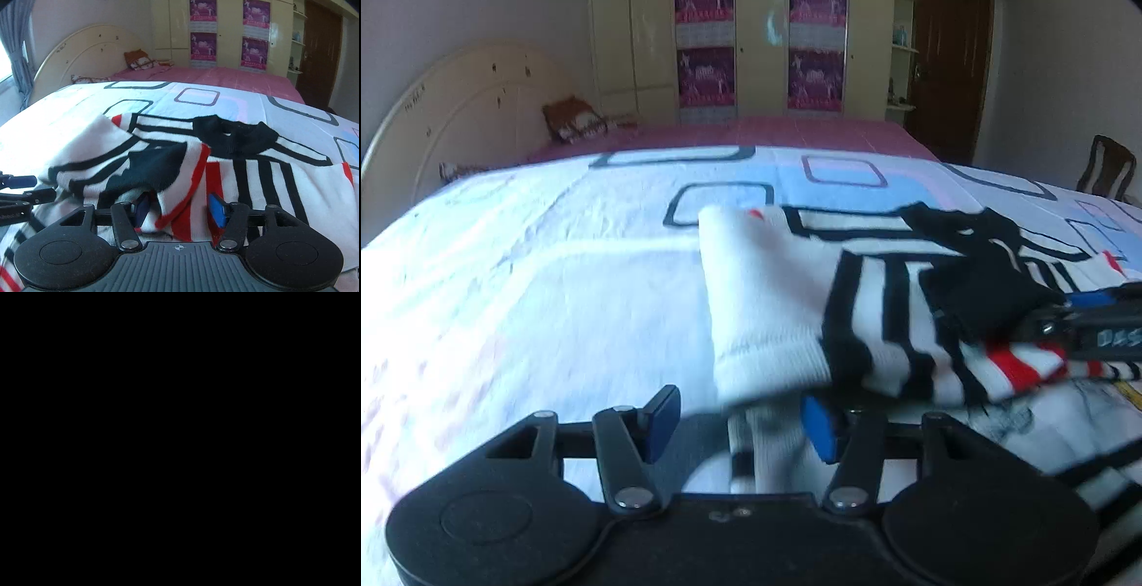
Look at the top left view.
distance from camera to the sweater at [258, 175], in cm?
19.2 cm

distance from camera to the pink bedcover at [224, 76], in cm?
131.0 cm

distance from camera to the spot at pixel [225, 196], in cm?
16.9 cm

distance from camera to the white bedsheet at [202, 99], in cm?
38.8 cm

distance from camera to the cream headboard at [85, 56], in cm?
107.0 cm

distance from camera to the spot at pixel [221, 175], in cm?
18.9 cm

